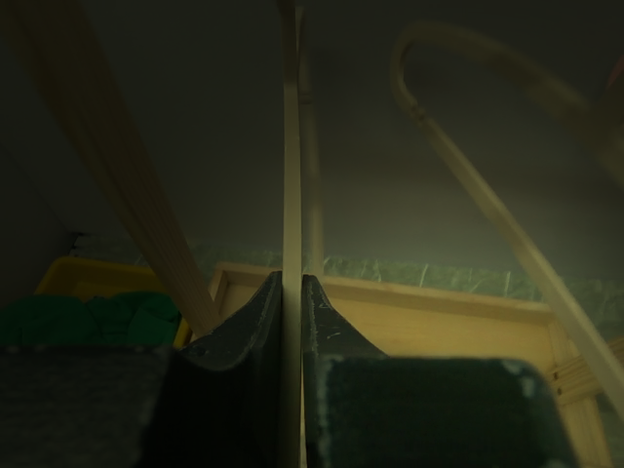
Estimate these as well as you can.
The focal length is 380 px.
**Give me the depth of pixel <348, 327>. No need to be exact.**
0.09 m

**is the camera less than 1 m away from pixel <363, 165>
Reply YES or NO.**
YES

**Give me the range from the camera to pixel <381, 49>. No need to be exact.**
0.40 m

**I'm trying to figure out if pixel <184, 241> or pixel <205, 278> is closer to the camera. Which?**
Pixel <184, 241>

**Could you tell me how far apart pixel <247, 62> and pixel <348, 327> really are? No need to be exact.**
0.40 m

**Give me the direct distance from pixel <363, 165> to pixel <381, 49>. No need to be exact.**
0.16 m

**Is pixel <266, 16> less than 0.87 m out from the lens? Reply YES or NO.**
YES

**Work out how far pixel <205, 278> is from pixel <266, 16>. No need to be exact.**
0.43 m

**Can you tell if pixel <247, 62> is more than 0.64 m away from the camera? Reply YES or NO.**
NO

